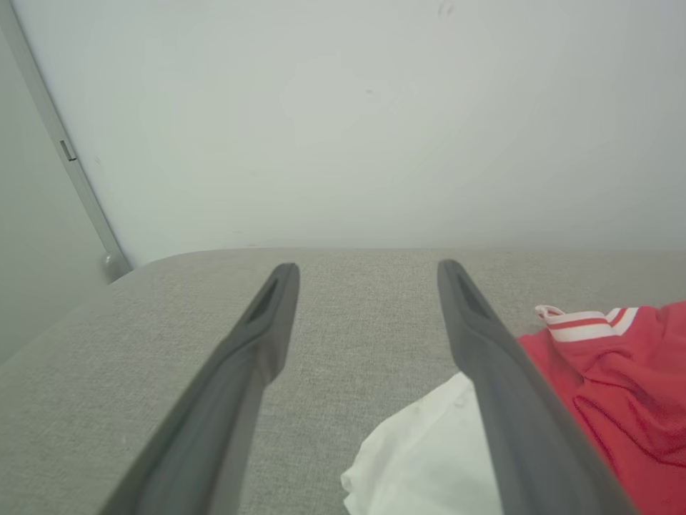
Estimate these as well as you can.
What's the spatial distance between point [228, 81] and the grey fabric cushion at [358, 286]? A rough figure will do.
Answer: 41 cm
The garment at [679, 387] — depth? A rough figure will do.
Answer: 15 cm
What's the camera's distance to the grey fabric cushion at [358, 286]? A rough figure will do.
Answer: 34 cm
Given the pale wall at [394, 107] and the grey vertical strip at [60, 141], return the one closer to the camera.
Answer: the pale wall
